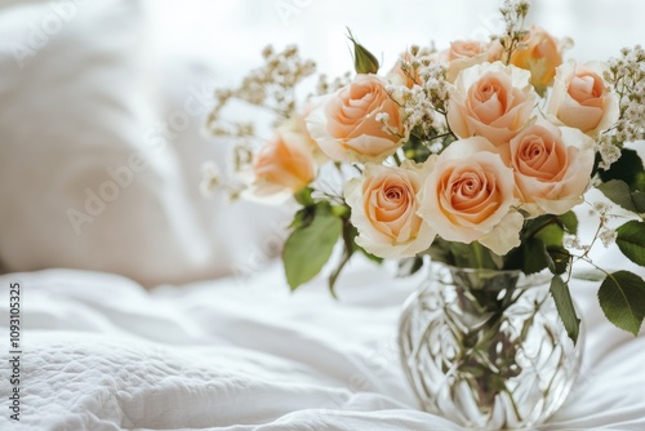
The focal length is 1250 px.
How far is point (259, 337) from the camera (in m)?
0.99
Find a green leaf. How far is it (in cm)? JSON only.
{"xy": [310, 247], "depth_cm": 87.2}
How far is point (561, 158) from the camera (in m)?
0.72
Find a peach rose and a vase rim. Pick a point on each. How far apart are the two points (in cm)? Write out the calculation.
Peach rose: pixel (472, 196), depth ≈ 72.0 cm
Vase rim: pixel (475, 270), depth ≈ 82.0 cm
Gap across the image ≈ 4.9 cm
Depth gap = 82.0 - 72.0 = 10.0 cm
Distance = sqrt(gap across the image^2 + depth gap^2) = sqrt(4.9^2 + 10.0^2) = 11.1 cm
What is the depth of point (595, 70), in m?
0.76
